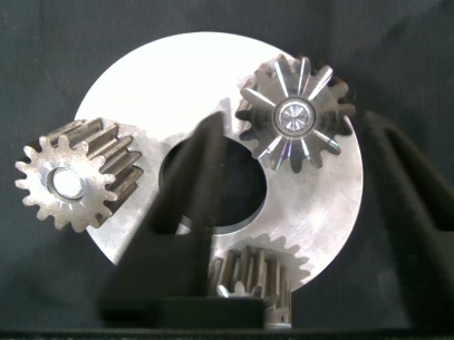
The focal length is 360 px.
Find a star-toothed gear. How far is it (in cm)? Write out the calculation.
Pixel: (80, 172)
Opposite edges: (39, 210), (117, 131)
Apparent size = √((117 − 39)² + (210 − 131)²) = 111 px
True size ≈ 4.5 cm
Distance = focal length × true size ÷ apparent size = 360 × 4.5 ÷ 111 = 14.6 cm
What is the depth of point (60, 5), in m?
0.155
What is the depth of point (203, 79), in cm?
15.5
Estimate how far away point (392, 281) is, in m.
0.185
